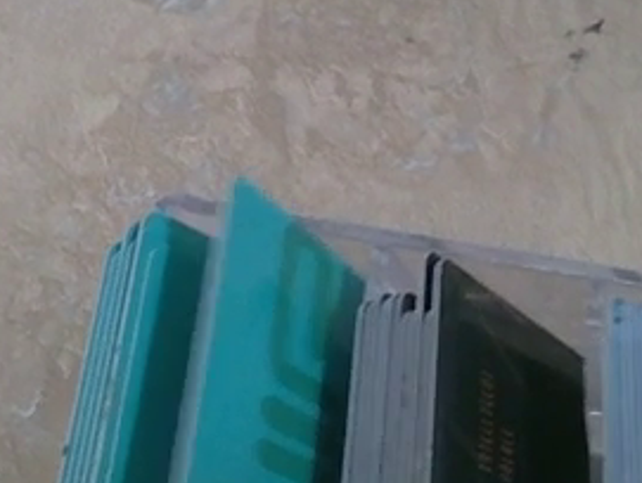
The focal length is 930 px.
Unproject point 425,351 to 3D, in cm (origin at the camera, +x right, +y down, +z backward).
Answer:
(1.4, 1.5, -12.8)

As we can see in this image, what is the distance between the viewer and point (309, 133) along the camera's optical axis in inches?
8.57

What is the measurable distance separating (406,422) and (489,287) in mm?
29

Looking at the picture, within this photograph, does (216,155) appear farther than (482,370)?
Yes

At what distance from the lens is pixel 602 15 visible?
0.232m

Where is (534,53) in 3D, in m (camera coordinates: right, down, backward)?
(0.050, -0.045, -0.227)

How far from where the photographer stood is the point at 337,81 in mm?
224

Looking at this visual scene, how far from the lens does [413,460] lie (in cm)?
12.1

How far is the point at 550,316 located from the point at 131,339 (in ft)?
0.221

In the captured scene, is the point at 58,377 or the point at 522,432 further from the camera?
the point at 58,377

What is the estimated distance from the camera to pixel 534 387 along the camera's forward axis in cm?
14.7

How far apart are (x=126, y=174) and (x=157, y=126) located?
14 millimetres

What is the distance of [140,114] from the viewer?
221 millimetres

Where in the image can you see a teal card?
[247, 436]

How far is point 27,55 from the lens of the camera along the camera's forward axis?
0.229m

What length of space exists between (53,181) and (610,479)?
13.9cm

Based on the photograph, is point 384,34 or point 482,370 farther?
point 384,34

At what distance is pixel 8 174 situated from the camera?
0.700 ft
